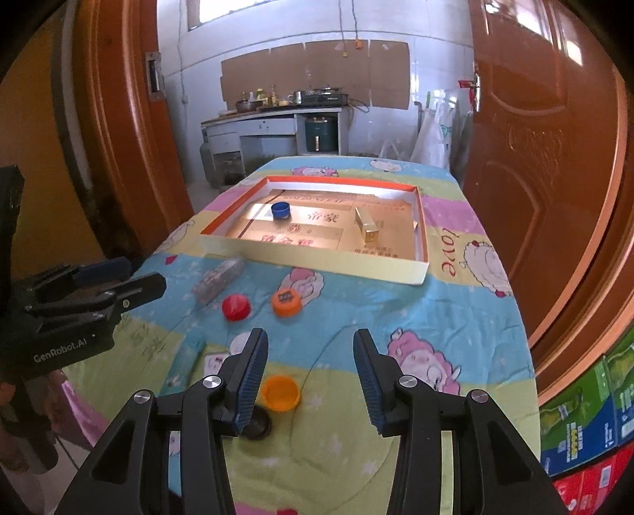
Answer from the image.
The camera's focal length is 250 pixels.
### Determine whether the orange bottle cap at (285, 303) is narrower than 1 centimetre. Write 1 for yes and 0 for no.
0

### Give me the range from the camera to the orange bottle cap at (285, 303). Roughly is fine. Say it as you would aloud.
Twenty-four centimetres

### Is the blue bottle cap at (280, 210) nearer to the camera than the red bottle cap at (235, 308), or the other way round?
The red bottle cap

